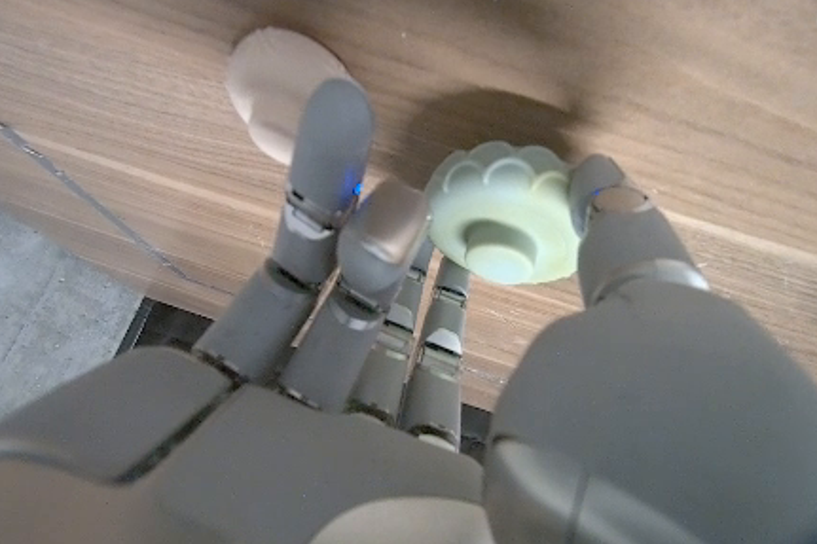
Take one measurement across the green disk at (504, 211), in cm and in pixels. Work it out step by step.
Actual size ≈ 4.2 cm
Edges: (504, 143), (504, 285)
Apparent size = 285 - 143 = 142 px
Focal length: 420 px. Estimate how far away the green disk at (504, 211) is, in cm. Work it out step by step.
Depth = focal length · actual size / apparent size = 420 · 4.2 / 142 = 12.4 cm
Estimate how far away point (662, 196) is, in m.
0.156
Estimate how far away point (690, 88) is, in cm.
11.6
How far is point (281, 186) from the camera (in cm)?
24.2
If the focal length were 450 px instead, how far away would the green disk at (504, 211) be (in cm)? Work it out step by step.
Depth = focal length · actual size / apparent size = 450 · 4.2 / 142 = 13.3 cm
